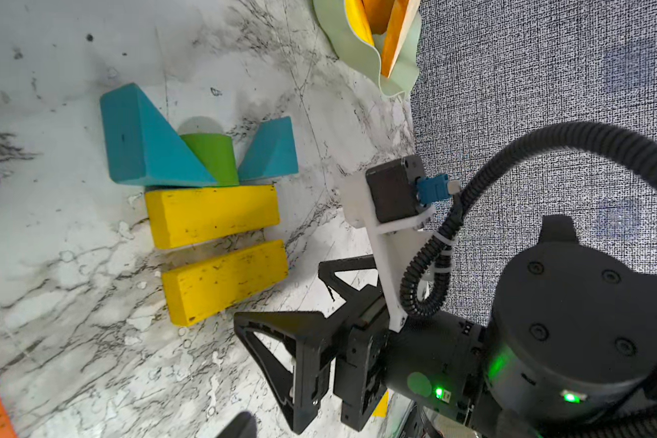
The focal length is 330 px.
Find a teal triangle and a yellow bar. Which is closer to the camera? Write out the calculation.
Teal triangle: pixel (150, 158), depth ≈ 15.4 cm
Yellow bar: pixel (194, 216), depth ≈ 18.7 cm
Compare the depths: 15.4 < 18.7
Closer: teal triangle
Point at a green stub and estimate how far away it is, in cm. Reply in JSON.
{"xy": [210, 146], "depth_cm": 19.6}
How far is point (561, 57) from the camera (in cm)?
54.3
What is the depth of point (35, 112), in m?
0.14
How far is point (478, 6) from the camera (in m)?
0.57
